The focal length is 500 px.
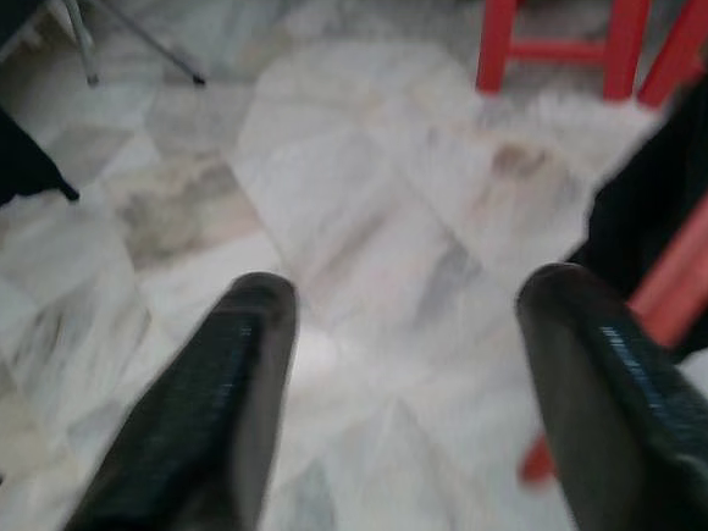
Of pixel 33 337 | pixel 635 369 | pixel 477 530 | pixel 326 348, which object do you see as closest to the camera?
pixel 635 369

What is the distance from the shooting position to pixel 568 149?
99.7cm

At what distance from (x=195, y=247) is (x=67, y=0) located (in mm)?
805

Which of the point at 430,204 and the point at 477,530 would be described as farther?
the point at 430,204

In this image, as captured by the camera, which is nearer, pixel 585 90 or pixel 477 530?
pixel 477 530

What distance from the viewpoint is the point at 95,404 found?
3.221 ft

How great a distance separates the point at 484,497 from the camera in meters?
0.749

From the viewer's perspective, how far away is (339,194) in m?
1.082

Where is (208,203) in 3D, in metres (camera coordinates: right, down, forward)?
(-0.341, -0.146, 1.163)

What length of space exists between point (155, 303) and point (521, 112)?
2.953 feet

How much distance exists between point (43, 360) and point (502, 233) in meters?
0.995

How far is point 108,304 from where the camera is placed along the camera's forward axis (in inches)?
43.02

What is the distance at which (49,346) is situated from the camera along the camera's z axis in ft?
3.538

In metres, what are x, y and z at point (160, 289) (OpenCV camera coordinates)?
(-0.418, 0.053, 1.076)

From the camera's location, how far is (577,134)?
100.9 cm

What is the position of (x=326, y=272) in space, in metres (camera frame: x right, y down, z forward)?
(-0.055, 0.015, 0.998)

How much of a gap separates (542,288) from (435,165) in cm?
100.2

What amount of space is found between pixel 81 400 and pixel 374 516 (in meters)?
0.630

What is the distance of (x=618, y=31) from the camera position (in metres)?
0.953

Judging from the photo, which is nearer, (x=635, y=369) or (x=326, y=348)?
(x=635, y=369)

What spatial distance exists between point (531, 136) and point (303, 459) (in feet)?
2.605

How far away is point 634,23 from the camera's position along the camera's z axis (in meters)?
0.934

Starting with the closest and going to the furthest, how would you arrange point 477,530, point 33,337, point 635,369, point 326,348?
point 635,369, point 477,530, point 326,348, point 33,337
